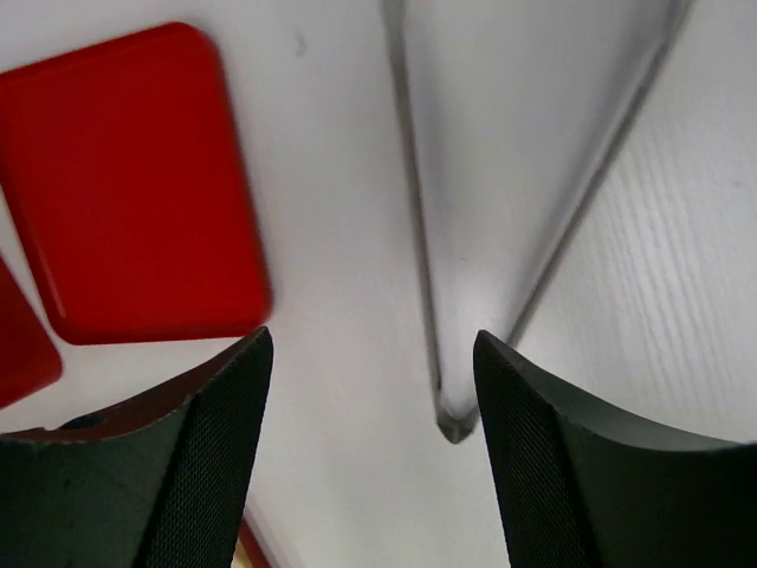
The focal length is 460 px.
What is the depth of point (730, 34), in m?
0.197
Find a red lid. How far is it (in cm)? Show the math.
Position in the image: (124, 184)
Edge pixels: (92, 46), (159, 339)
Apparent span = sqrt((159 - 92)^2 + (339 - 46)^2) = 301 px
Real span: about 19.1 cm
Depth = focal length * real span / apparent span = 460 * 19.1 / 301 = 29.2 cm
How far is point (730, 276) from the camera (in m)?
0.221
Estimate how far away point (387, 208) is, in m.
0.258
